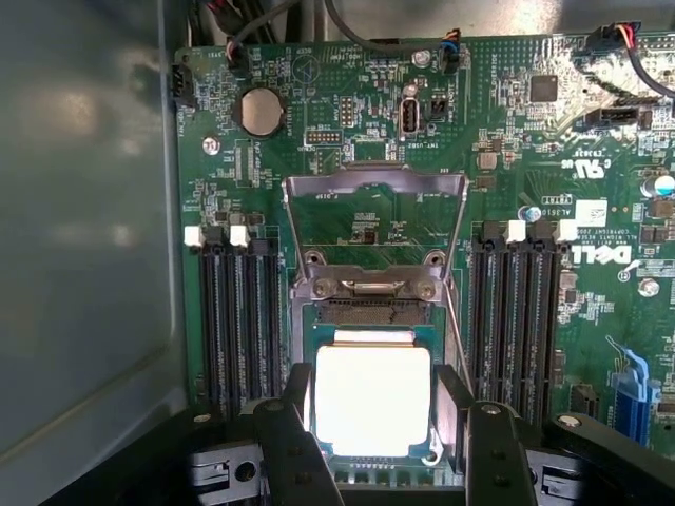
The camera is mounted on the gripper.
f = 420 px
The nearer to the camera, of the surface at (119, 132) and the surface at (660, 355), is the surface at (119, 132).
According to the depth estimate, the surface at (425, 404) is 5 inches from the camera.
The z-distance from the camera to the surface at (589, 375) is 7 inches.
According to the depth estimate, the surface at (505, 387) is 7 inches from the camera.
